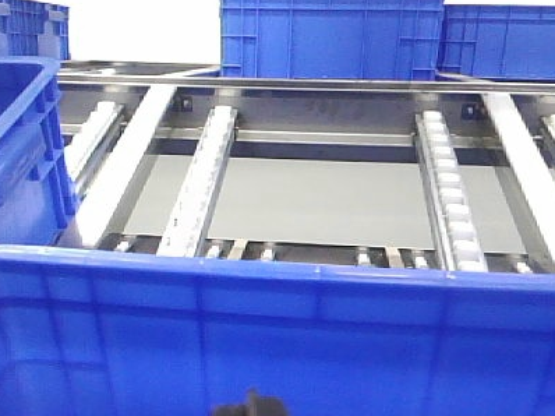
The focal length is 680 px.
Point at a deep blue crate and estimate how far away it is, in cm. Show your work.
Pixel: (357, 36)
Edge pixels: (222, 34), (438, 36)
Apparent size = √((438 − 222)² + (36 − 34)²) = 216 px
Real size ≈ 42.5 cm
Depth = focal length × real size ÷ apparent size = 680 × 42.5 ÷ 216 = 133.8 cm
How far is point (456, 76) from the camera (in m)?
1.656
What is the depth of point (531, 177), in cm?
79.0
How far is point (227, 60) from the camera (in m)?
1.410
